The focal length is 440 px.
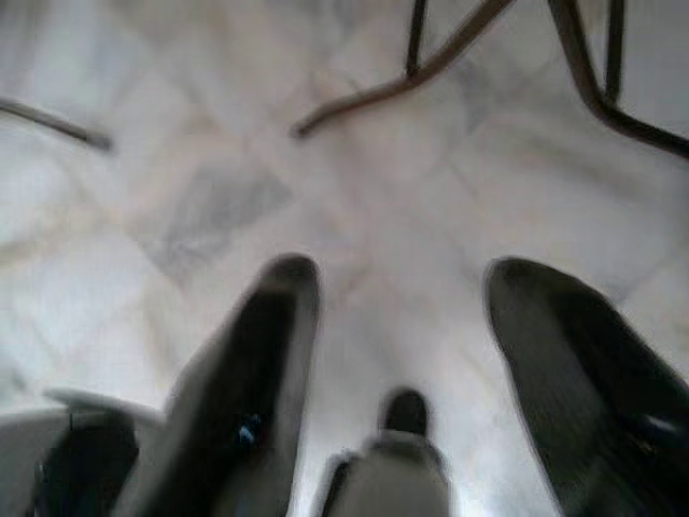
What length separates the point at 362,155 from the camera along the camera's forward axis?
28.55 inches

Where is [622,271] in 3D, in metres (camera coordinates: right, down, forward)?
(0.399, 0.024, 0.622)

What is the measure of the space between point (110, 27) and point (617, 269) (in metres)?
1.015

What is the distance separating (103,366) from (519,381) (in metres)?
0.783

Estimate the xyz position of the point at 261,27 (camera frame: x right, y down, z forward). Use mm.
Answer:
(-156, -431, 825)

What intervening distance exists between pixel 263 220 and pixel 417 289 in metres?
0.275

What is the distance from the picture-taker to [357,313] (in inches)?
26.03

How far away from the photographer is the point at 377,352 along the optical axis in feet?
2.110

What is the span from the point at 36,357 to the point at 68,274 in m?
0.150

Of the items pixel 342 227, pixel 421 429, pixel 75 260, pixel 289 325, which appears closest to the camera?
pixel 289 325

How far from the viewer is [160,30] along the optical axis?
2.800ft

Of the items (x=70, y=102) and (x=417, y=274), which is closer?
(x=417, y=274)

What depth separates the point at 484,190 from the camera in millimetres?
672

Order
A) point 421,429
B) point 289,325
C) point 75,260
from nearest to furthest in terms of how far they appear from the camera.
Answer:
1. point 289,325
2. point 421,429
3. point 75,260

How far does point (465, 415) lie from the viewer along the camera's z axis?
603 millimetres

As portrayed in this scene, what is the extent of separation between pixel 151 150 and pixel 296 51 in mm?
326

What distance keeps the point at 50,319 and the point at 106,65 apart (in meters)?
0.498

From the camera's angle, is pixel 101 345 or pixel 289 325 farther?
pixel 101 345

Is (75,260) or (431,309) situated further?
(75,260)

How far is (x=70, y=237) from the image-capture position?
80.2cm

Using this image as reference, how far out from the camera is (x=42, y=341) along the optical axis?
75.9 centimetres

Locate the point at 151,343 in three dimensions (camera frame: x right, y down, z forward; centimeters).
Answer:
(-31.3, 14.4, 71.1)

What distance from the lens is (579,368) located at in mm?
63
